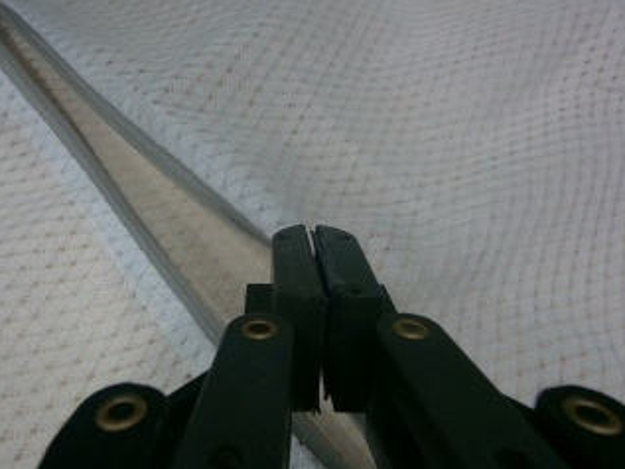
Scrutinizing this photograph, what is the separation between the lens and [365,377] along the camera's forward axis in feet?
0.262

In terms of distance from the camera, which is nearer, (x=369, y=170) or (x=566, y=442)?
(x=566, y=442)

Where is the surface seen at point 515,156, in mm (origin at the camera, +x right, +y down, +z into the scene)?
(80, -31, 177)

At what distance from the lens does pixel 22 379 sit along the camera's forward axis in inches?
4.76

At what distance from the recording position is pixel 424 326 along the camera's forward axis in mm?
74

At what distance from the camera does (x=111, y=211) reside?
0.147 m

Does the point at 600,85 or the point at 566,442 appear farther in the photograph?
the point at 600,85

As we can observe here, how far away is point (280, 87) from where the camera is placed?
0.180m

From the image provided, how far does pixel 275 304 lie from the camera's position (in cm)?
7.9

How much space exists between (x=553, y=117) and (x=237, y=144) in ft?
0.435

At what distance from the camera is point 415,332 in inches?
2.88

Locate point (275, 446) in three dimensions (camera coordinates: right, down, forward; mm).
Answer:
(-4, 24, 49)

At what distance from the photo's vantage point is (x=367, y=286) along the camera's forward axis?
0.080 m

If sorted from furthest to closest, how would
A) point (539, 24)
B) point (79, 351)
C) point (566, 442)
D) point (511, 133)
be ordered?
point (539, 24)
point (511, 133)
point (79, 351)
point (566, 442)

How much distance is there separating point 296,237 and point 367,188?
0.070 metres

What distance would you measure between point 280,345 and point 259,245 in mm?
80

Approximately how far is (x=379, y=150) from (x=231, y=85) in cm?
6.7

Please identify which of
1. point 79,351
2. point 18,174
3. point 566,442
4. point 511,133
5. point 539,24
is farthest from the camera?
point 539,24

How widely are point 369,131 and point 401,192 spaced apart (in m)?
0.030

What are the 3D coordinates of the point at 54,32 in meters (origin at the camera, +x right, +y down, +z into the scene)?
(-0.110, -0.086, 0.172)

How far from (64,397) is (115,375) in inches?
0.61

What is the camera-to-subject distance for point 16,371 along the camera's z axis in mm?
121

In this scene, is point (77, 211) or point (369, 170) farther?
point (369, 170)
